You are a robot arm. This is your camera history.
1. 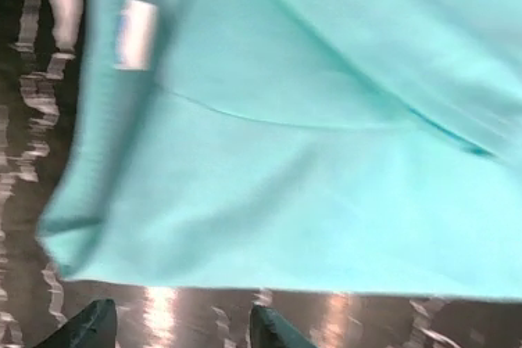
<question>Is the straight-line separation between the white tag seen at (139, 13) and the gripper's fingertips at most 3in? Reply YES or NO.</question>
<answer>NO.</answer>
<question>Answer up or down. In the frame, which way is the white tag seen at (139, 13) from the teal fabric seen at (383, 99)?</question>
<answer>Up.</answer>
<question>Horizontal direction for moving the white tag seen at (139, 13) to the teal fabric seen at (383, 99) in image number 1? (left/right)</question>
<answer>Right.</answer>
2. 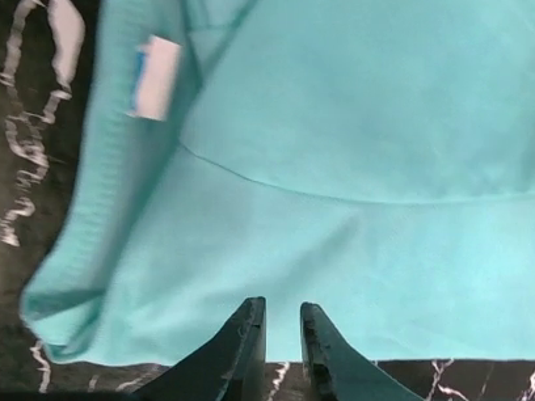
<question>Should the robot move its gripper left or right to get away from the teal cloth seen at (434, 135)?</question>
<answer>Left.</answer>
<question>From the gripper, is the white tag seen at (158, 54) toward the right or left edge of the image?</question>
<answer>Left.</answer>
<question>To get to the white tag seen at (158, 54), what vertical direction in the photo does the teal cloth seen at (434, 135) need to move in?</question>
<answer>Up.</answer>
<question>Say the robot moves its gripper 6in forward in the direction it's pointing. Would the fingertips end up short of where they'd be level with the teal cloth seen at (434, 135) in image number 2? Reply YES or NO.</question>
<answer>NO.</answer>
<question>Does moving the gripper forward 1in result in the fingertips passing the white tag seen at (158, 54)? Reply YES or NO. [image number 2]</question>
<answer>NO.</answer>
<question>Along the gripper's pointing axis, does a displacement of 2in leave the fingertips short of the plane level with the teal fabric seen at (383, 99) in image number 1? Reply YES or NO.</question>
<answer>YES.</answer>
